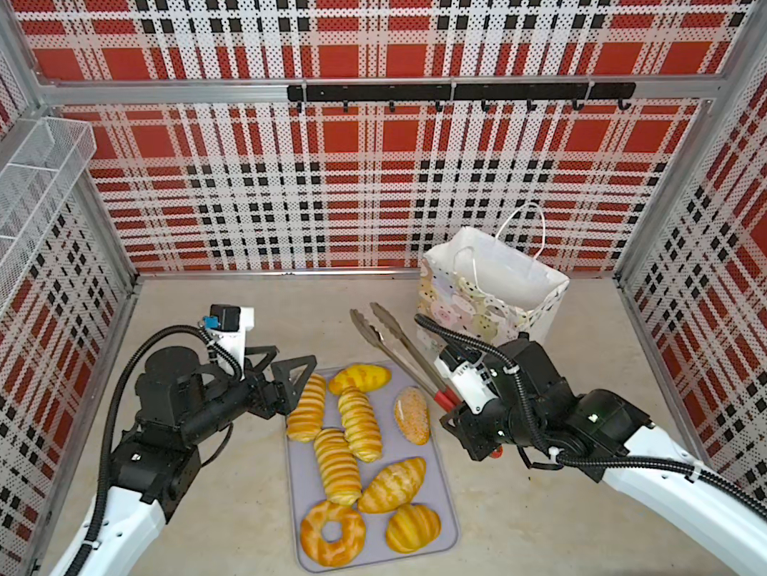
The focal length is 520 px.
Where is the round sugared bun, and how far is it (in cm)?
(412, 408), 95.0 cm
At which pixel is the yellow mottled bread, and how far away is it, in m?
(364, 376), 1.013 m
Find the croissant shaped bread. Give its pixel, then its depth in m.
(394, 487), 0.863 m
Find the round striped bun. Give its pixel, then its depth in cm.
(412, 527), 82.1 cm
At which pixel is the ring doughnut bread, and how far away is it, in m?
(315, 544), 0.824 m
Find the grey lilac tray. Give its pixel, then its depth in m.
(373, 484), 0.875 m
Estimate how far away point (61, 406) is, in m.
1.00
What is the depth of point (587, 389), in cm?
103.7
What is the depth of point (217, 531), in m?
0.86
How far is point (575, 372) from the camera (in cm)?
105.3
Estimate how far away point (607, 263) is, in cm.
124.9
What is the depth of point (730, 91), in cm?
89.5
